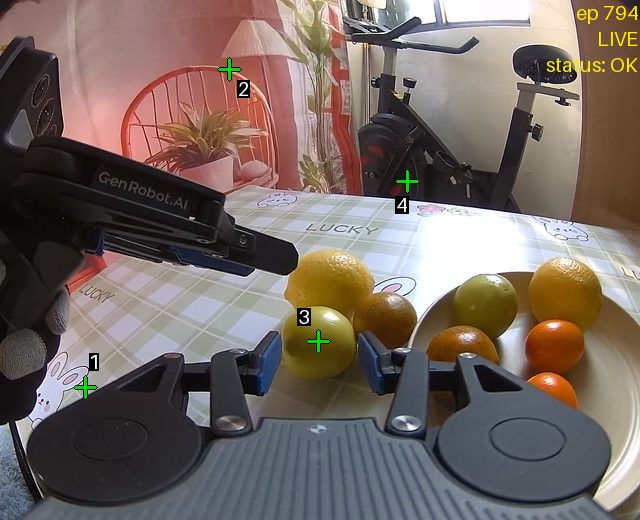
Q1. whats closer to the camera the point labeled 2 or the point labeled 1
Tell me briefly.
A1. Closer: the point labeled 1

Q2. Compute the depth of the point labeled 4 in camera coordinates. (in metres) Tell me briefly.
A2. About 1.11m from the camera.

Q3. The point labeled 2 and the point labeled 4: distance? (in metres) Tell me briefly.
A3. Roughly 0.78m in a straight line.

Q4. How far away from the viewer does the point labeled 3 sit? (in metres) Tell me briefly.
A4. Depth: 0.14m.

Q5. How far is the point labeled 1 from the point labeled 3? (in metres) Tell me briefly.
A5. My estimate is 0.21m.

